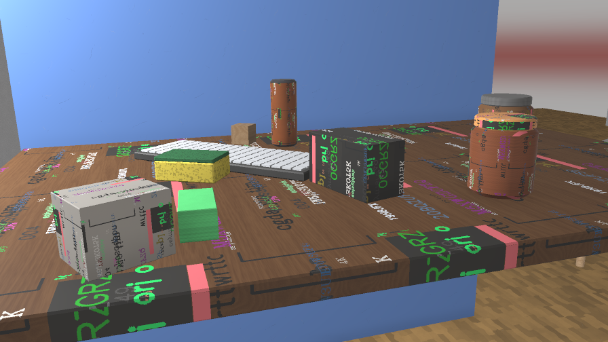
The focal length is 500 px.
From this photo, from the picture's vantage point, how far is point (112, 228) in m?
0.445

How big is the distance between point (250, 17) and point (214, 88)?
18.0 cm

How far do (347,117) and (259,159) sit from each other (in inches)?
18.90

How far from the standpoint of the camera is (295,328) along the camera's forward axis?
1.352m

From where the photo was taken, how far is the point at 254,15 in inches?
44.42

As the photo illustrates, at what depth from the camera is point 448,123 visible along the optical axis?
1271mm

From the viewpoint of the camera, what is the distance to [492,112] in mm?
691

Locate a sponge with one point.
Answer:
[192, 165]

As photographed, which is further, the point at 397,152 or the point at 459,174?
the point at 459,174

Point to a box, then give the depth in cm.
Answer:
[357, 163], 64.7 cm

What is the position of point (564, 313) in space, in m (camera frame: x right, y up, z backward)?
(0.809, -0.443, -1.536)

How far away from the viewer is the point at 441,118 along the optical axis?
1.335 metres

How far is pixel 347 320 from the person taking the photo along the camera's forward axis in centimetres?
139.6

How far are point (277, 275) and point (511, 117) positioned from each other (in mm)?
391

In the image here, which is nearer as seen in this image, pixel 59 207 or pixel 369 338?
pixel 59 207

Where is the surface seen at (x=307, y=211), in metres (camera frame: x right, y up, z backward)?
(0.005, -0.050, -0.617)

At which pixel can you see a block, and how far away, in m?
(197, 215), 0.518 m

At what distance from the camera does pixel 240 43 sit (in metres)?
1.133

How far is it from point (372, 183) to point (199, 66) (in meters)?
0.629

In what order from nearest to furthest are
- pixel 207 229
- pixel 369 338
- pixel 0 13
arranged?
pixel 207 229 → pixel 0 13 → pixel 369 338

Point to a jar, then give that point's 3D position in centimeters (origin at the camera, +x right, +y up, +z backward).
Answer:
(503, 155), at (25.5, 2.0, -63.5)
